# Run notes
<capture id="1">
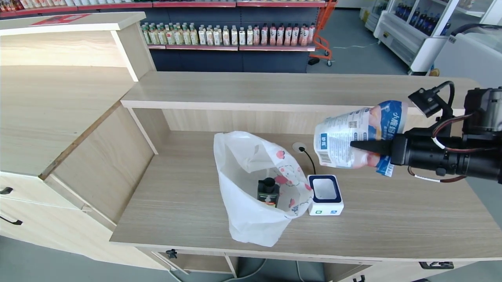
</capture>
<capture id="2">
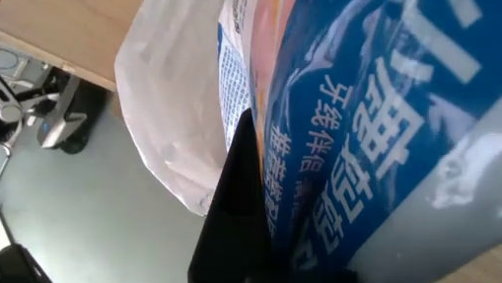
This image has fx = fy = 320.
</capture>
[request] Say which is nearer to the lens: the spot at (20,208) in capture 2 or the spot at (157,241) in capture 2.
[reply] The spot at (157,241) in capture 2.
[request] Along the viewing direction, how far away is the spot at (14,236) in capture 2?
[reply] Roughly 228 centimeters.
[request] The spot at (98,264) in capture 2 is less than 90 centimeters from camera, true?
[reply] No.
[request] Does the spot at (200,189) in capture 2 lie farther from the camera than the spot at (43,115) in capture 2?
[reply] No.
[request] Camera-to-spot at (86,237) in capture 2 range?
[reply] Roughly 186 centimeters.
